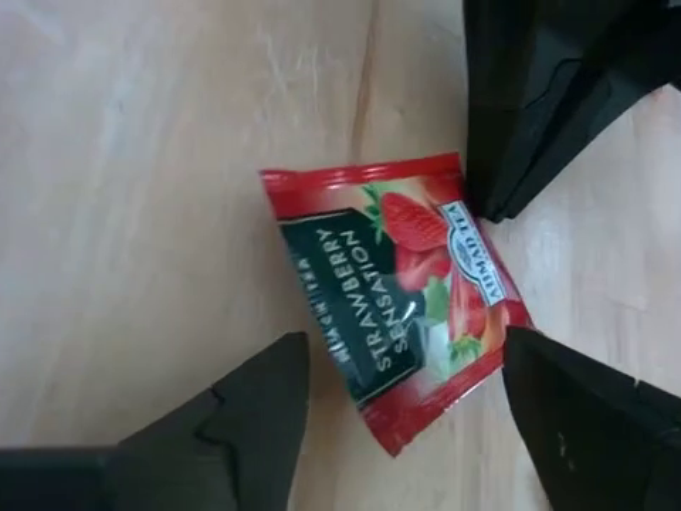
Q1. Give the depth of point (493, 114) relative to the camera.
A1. 13 cm.

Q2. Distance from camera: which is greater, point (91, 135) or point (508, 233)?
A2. Point (508, 233).

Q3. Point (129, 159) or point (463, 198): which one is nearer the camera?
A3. Point (129, 159).

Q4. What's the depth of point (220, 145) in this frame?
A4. 12 cm.

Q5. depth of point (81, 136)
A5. 10 cm.

